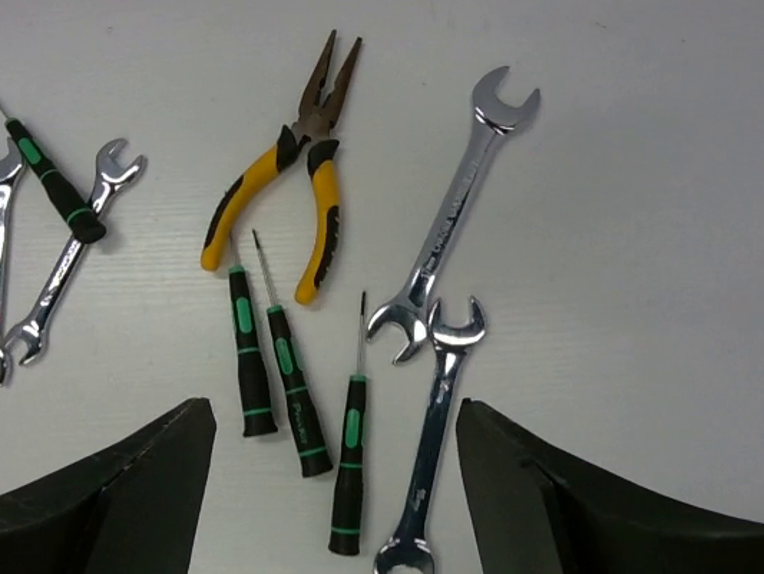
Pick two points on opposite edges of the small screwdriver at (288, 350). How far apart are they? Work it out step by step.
Real size ≈ 12.5 cm
Edges: (266, 260), (318, 474)
Apparent size = √((318 - 266)² + (474 - 260)²) = 220 px
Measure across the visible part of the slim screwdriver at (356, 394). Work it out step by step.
Real size ≈ 14.4 cm
Edges: (343, 554), (365, 291)
Apparent size = √((365 - 343)² + (554 - 291)²) = 264 px
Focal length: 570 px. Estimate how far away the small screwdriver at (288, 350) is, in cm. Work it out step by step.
Depth = focal length · real size / apparent size = 570 · 12.5 / 220 = 32.4 cm
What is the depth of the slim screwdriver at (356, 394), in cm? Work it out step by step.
Depth = focal length · real size / apparent size = 570 · 14.4 / 264 = 31.1 cm
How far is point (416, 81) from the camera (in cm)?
33.1
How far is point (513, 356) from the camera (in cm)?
31.4
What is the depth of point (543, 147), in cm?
32.2
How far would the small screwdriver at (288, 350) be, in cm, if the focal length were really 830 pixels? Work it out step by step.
Depth = focal length · real size / apparent size = 830 · 12.5 / 220 = 47.2 cm
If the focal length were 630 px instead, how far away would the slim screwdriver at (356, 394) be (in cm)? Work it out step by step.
Depth = focal length · real size / apparent size = 630 · 14.4 / 264 = 34.4 cm
